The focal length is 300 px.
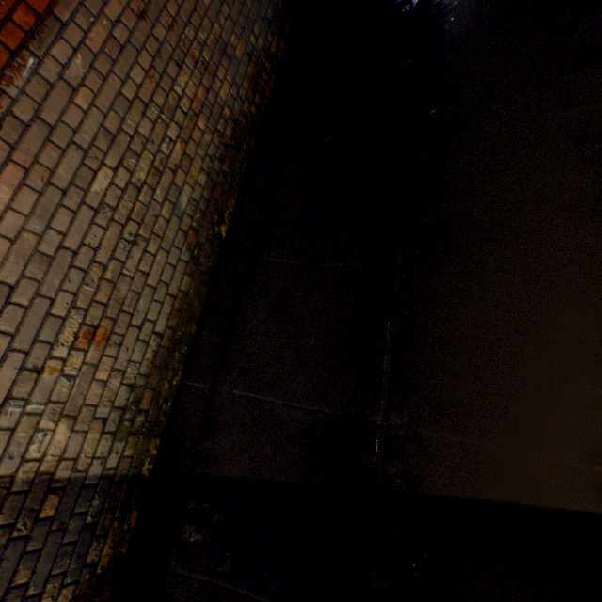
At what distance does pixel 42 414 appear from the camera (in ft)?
5.63

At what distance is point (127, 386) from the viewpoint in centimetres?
211

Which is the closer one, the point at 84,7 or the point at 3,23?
the point at 3,23

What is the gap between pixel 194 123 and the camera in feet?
8.54

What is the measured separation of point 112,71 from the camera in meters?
2.04

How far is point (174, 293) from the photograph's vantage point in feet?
7.96

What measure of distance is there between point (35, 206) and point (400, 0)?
15.6 ft

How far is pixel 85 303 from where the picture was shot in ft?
6.23

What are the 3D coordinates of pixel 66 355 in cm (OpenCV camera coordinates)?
(-141, 33, 181)

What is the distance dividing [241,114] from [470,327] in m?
2.94

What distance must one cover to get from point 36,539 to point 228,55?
401 centimetres

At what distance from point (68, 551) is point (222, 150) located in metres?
3.20

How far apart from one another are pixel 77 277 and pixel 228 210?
1454mm

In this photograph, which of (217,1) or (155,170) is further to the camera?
(217,1)

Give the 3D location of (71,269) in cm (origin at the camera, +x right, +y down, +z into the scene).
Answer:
(-140, -19, 184)

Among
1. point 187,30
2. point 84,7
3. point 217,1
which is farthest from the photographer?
point 217,1

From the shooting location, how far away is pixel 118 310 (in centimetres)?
207

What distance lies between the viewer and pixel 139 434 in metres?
2.18

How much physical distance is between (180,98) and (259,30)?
166 centimetres

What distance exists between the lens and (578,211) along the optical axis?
2049 millimetres

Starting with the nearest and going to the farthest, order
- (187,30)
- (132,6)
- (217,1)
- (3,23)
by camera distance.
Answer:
(3,23) → (132,6) → (187,30) → (217,1)

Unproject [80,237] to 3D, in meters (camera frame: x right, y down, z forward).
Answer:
(-1.38, -0.40, 1.88)
